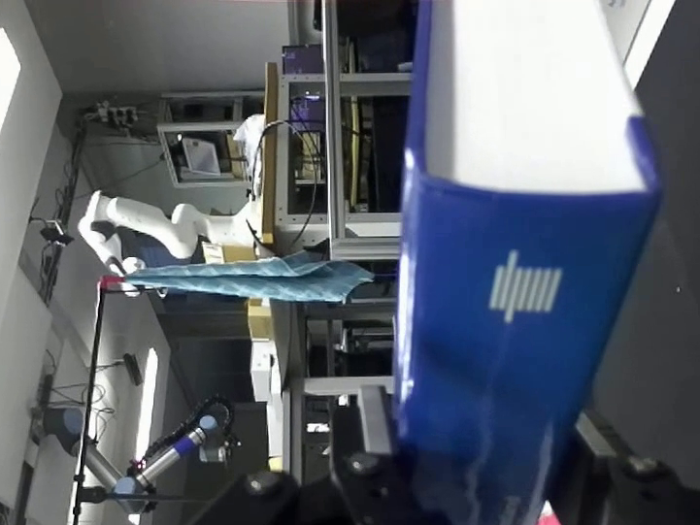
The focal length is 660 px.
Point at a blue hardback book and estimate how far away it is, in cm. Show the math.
Location: (530, 178)
Endpoints: (400, 282), (624, 292)
Size in the image = √((624 − 400)² + (292 − 282)²) = 224 px
Physical size ≈ 3.4 cm
Distance = focal length × physical size / size in the image = 660 × 3.4 / 224 = 10.0 cm
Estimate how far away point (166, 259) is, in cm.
283.0
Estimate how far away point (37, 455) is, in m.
3.819
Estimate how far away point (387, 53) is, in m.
3.438
